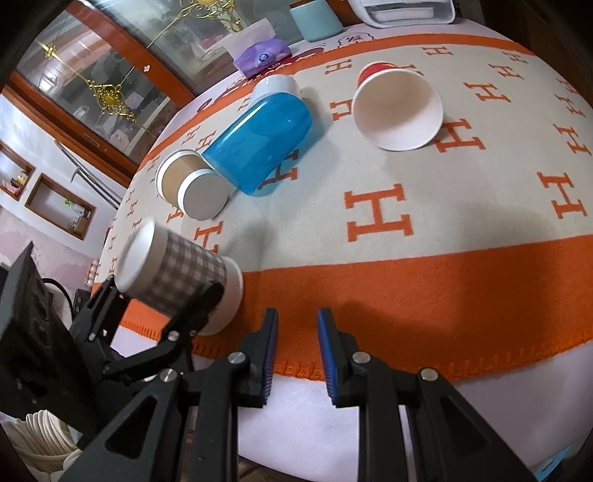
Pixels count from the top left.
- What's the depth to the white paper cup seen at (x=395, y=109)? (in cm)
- ~14.5 centimeters.
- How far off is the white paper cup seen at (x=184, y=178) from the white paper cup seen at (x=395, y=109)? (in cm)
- ~20.8 centimeters.
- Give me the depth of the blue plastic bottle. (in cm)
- ~18.1 centimeters.
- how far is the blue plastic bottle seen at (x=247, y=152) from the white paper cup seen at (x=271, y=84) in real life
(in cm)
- ~11.6 centimeters.
